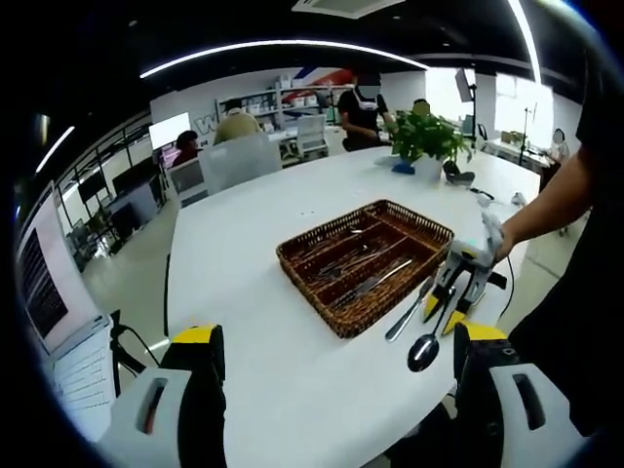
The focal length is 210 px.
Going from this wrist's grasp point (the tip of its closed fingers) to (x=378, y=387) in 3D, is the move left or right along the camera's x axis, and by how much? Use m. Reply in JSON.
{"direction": "right", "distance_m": 0.070}

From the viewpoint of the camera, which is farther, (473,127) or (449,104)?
(449,104)

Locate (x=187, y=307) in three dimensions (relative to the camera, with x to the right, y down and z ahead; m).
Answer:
(-0.329, 0.153, 0.367)

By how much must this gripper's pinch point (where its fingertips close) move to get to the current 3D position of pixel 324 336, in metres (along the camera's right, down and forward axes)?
(-0.010, 0.110, 0.192)

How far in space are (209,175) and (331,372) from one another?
1110 millimetres

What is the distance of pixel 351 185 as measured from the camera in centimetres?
82.1

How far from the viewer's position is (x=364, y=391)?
0.234 meters

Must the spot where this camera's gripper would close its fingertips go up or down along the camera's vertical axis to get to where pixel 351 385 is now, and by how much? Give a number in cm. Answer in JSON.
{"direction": "down", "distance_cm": 16.0}

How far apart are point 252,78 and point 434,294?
213.15 inches

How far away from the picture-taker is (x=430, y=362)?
25.3 cm

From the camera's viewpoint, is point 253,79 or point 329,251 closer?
point 329,251

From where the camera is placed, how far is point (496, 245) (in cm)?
22.5

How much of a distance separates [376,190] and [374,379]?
0.659 m

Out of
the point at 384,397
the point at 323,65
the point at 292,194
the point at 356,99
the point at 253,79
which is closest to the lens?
the point at 384,397

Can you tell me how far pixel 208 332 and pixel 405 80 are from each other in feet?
21.656

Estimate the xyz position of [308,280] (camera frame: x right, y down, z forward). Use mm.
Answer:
(-48, 82, 415)

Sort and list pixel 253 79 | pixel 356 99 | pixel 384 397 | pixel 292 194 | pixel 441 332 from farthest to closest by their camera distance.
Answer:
pixel 253 79
pixel 356 99
pixel 292 194
pixel 441 332
pixel 384 397

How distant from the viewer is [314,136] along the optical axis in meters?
2.603

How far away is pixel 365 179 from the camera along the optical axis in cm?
86.9

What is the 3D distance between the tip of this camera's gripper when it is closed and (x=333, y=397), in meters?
0.203

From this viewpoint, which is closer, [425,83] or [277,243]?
[277,243]

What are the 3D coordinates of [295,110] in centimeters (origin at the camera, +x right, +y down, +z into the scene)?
(-89.0, -320.0, 431.6)

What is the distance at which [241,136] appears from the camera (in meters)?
1.871

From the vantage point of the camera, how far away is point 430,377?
233 mm

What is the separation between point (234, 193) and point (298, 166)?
432 mm

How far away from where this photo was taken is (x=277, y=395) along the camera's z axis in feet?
0.765

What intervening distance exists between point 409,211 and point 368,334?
1.151 ft
